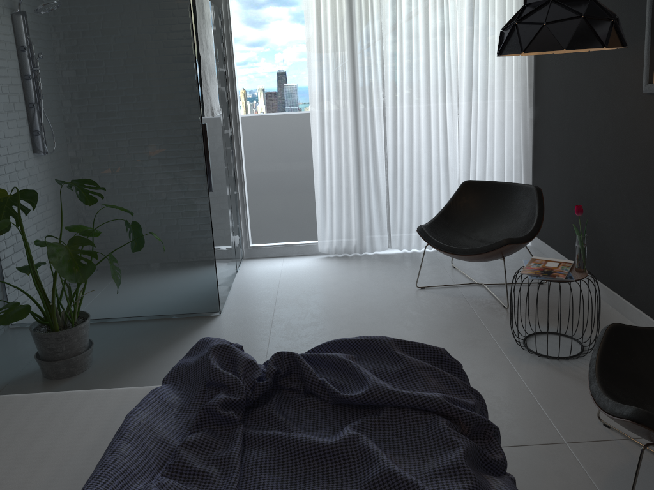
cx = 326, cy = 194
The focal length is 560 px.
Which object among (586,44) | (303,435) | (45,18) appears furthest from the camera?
(45,18)

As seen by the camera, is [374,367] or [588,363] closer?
[374,367]

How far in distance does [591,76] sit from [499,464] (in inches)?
115

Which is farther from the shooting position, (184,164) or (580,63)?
(580,63)

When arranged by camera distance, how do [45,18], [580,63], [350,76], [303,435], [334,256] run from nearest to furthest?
[303,435] → [45,18] → [580,63] → [350,76] → [334,256]

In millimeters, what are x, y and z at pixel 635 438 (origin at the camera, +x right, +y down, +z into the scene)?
(1253, 993, 2293)

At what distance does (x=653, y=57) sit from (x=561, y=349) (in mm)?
1626

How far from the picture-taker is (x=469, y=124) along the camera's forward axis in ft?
15.2

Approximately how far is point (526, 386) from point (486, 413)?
106 cm

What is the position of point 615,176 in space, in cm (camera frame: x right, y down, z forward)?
(176, -11, 343)

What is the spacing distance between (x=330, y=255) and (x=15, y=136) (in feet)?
8.45

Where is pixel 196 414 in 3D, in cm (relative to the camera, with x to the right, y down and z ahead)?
(-38, 63, 162)

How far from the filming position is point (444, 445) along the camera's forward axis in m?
1.44

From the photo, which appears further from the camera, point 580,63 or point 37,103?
point 580,63

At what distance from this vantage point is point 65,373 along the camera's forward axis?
302 centimetres

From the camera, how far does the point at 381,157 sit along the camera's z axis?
472cm

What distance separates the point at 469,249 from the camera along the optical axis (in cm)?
363

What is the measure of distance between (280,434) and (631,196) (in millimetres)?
2648

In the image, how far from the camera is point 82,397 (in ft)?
6.59

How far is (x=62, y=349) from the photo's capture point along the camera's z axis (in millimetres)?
2996

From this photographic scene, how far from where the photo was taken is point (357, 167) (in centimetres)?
470

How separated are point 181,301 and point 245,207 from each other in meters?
1.29

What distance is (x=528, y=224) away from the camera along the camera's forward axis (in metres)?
3.86
